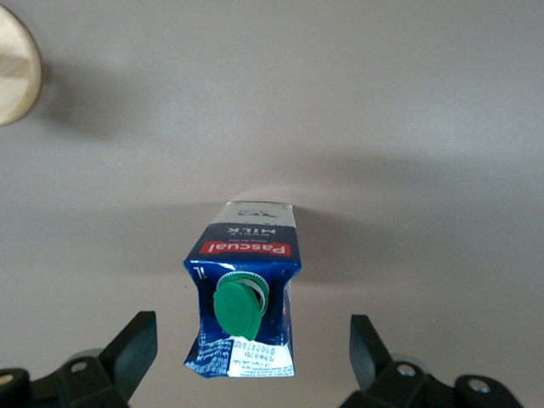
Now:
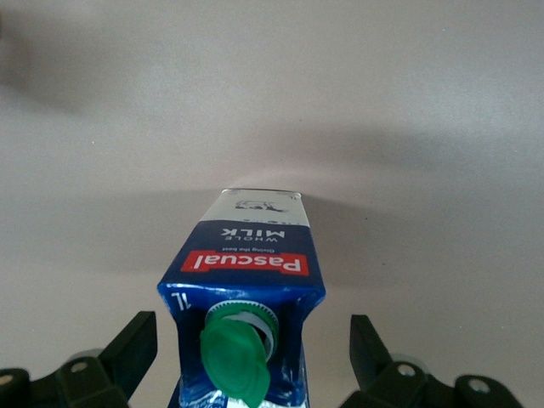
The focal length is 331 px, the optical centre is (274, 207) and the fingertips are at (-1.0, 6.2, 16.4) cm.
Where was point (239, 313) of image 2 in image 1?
[240, 279]
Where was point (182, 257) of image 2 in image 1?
[199, 245]
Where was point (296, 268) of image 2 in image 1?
[281, 251]
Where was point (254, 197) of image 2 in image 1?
[253, 207]
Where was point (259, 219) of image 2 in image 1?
[256, 222]
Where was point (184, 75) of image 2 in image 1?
[195, 109]
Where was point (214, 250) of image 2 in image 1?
[222, 241]
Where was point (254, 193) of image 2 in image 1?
[253, 204]
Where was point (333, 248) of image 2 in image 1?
[321, 251]
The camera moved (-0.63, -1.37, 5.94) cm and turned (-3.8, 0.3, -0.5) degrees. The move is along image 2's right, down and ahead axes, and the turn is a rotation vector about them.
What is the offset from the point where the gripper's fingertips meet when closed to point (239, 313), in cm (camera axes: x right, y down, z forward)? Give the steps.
Same point in image 1: (240, 279)
Lens distortion: small
Without the rotation = (240, 279) rotated by (3.8, -0.3, 0.5) degrees = (238, 256)
Disparity in y = 256 − 313 = -57 px
Pixels from centre = 256 − 207 = 49 px
Depth = (focal length × move down − pixels from centre × move ahead) ÷ disparity = (331 × (-1.37) − 49 × 5.94) ÷ (-57) = (-453.47 − 291.06) ÷ (-57) = -744.53 ÷ (-57) = 13.1 cm
Right of the camera = (x − centre x) × depth ÷ focal length = (239 − 274) × 13.1 ÷ 331 = -1.4 cm
Down from the camera = (y − centre y) × depth ÷ focal length = (313 − 207) × 13.1 ÷ 331 = 4.2 cm
Offset = (right, down, depth) − fingertips = (-1.4, 4.2, 13.1) − (-1.0, 6.2, 16.4) = (-0.4, -2.0, -3.3) cm
Is that point where the fingertips would close? no
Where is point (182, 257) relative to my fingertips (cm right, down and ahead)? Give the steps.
Same point in image 1: (199, 245)
Lens distortion: small
Without the rotation = (199, 245) rotated by (3.8, -0.3, 0.5) degrees = (197, 222)
Disparity in y = 222 − 257 = -35 px
Pixels from centre = 222 − 207 = 15 px
Depth = (focal length × move down − pixels from centre × move ahead) ÷ disparity = (331 × (-1.37) − 15 × 5.94) ÷ (-35) = (-453.47 − 89.1) ÷ (-35) = -542.57 ÷ (-35) = 15.5 cm
Right of the camera = (x − centre x) × depth ÷ focal length = (182 − 274) × 15.5 ÷ 331 = -4.3 cm
Down from the camera = (y − centre y) × depth ÷ focal length = (257 − 207) × 15.5 ÷ 331 = 2.3 cm
Offset = (right, down, depth) − fingertips = (-4.3, 2.3, 15.5) − (-1.0, 6.2, 16.4) = (-3.3, -3.9, -0.9) cm
Is that point where the fingertips would close? no
